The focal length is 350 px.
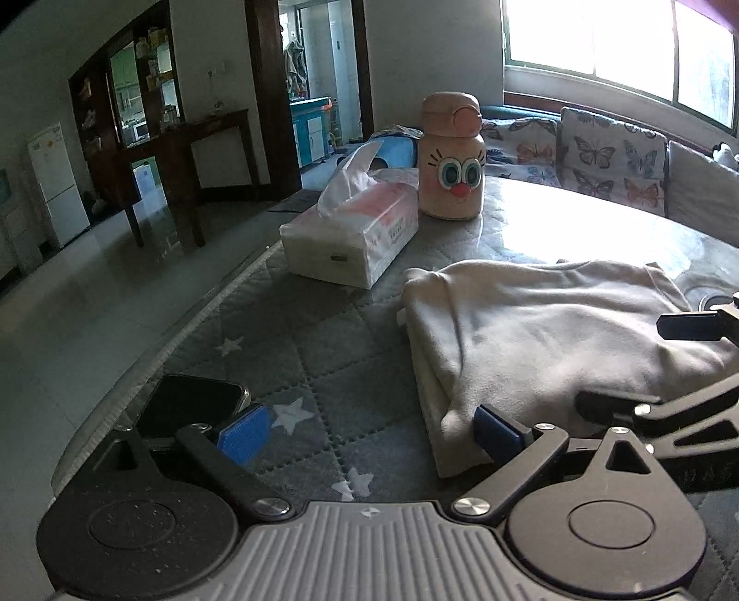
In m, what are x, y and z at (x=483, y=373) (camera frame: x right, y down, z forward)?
(0.058, 0.025, 0.173)

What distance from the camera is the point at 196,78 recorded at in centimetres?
193.1

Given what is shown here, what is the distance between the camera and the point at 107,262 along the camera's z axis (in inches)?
85.22

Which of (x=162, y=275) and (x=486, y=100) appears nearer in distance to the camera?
(x=486, y=100)

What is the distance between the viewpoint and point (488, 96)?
151.6 centimetres

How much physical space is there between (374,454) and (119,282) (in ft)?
8.040

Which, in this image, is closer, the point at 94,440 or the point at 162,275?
the point at 94,440

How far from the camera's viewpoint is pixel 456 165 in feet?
1.110

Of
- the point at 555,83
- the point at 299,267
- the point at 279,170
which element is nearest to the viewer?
the point at 299,267

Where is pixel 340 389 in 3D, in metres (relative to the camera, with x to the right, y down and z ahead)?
(-0.020, 0.040, 0.211)

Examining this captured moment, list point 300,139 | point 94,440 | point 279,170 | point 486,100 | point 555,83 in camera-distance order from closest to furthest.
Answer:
point 94,440 < point 486,100 < point 555,83 < point 279,170 < point 300,139

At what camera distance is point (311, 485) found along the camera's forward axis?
0.534 feet

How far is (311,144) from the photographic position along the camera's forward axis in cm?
300.2

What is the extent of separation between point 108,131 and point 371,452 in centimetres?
454.5

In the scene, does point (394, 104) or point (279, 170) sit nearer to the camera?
point (394, 104)

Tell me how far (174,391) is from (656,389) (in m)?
0.312

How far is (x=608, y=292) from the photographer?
232mm

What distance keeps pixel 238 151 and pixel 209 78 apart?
0.692 meters

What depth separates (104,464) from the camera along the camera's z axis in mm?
65

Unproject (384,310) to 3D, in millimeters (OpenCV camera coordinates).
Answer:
(9, -11, 266)

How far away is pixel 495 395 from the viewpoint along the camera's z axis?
0.160 metres

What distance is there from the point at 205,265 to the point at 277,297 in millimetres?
1839

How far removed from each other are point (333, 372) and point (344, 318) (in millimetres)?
54
